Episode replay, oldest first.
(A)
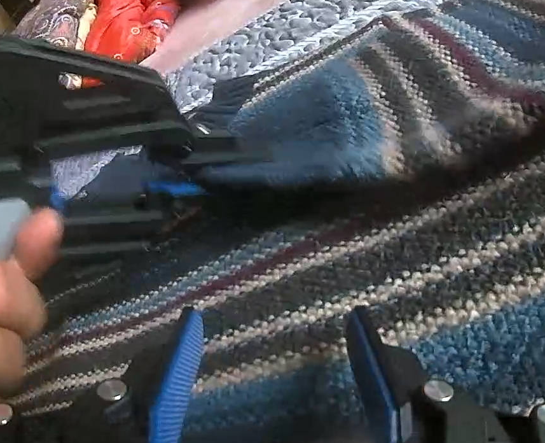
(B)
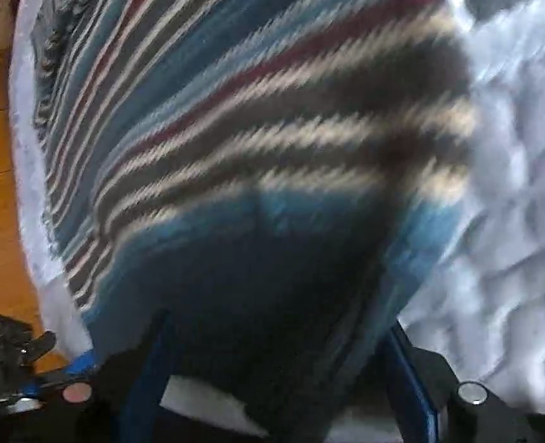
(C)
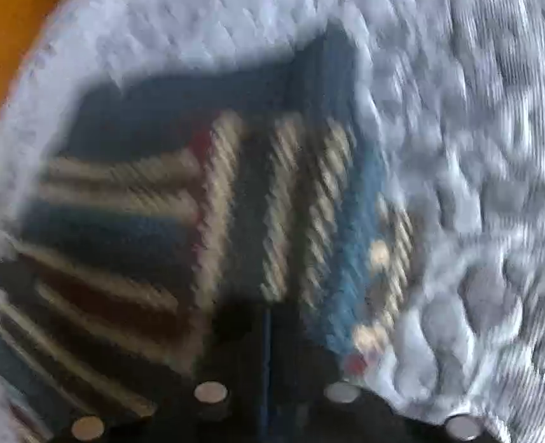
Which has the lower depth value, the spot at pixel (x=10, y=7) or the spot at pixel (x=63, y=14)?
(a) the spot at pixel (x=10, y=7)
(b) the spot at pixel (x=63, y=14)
(b) the spot at pixel (x=63, y=14)

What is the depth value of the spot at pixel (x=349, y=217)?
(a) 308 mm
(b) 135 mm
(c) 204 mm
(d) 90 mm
(b) 135 mm

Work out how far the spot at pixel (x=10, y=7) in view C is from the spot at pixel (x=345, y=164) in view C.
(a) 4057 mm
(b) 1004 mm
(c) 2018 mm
(c) 2018 mm

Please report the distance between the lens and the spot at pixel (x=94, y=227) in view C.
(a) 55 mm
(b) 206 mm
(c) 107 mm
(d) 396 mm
(b) 206 mm

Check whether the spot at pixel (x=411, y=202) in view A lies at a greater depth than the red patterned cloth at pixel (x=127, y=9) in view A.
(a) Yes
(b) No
(b) No

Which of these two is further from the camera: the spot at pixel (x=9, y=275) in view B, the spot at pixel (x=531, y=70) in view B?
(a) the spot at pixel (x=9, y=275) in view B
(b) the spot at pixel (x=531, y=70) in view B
(a) the spot at pixel (x=9, y=275) in view B

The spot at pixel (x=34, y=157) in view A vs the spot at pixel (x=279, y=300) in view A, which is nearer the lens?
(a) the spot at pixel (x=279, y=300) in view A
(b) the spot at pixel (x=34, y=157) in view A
(b) the spot at pixel (x=34, y=157) in view A

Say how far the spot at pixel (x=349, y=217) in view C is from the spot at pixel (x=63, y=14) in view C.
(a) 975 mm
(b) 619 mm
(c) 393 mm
(b) 619 mm

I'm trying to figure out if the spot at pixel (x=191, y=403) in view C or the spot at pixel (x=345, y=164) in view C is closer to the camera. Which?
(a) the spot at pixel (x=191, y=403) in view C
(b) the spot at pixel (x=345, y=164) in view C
(a) the spot at pixel (x=191, y=403) in view C

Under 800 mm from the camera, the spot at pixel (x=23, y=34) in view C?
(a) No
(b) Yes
(a) No

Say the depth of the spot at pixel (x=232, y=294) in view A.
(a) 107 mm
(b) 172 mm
(b) 172 mm

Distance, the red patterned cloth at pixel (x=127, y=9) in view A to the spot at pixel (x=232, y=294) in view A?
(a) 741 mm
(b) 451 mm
(a) 741 mm

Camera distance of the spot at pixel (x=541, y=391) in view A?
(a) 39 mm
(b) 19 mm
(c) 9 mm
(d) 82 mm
(d) 82 mm

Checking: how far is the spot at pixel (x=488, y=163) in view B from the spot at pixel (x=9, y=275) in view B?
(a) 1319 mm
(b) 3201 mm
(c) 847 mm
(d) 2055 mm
(d) 2055 mm

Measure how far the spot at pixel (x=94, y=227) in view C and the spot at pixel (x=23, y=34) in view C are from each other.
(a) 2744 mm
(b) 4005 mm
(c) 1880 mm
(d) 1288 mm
(c) 1880 mm

